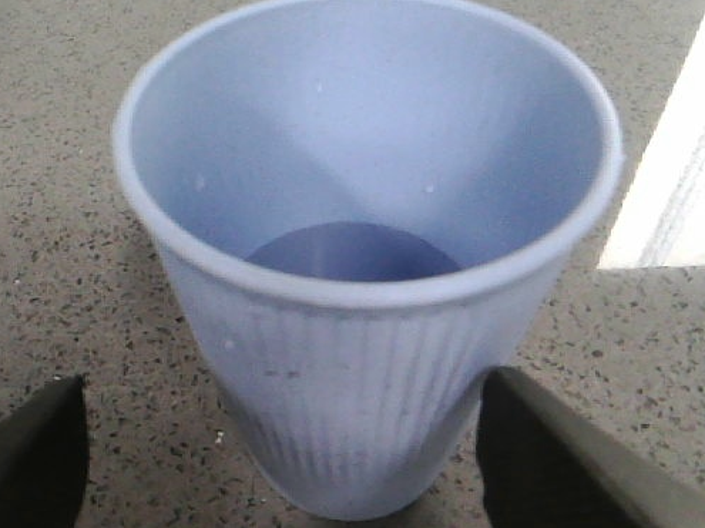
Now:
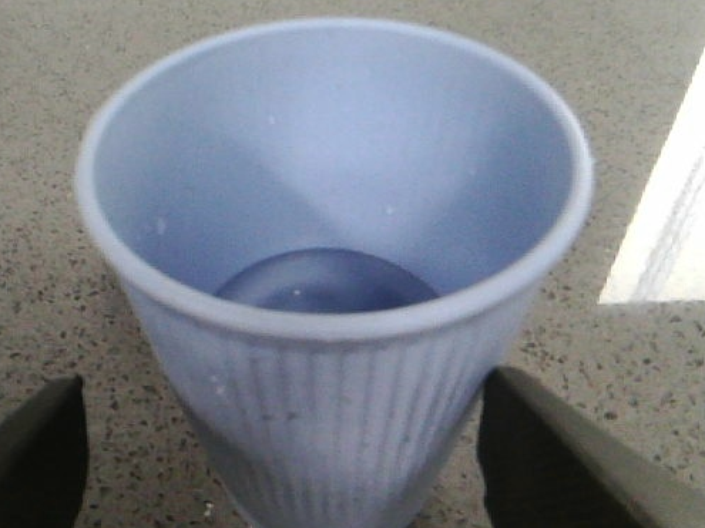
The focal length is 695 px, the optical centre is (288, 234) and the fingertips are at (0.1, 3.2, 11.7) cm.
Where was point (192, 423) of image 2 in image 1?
[203, 362]
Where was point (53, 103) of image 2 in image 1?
[62, 63]
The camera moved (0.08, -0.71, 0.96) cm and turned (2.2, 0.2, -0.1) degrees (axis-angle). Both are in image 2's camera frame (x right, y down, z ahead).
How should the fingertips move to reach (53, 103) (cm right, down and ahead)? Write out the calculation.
Same point in image 1: (62, 63)
Lens distortion: small, but the parallax is too slight for a reliable depth
Estimated depth ≈ 31.2 cm
Right of the camera = (x - centre x) × depth / focal length = (53 - 288) × 31.2 / 695 = -10.5 cm
Down from the camera = (y - centre y) × depth / focal length = (103 - 234) × 31.2 / 695 = -5.9 cm
From the fingertips = (right, down, depth) - fingertips = (-10.5, -5.9, 31.2) - (0.1, 3.2, 11.7) = (-10.6, -9.1, 19.5) cm
If I closed now, would that point be between the fingertips? no
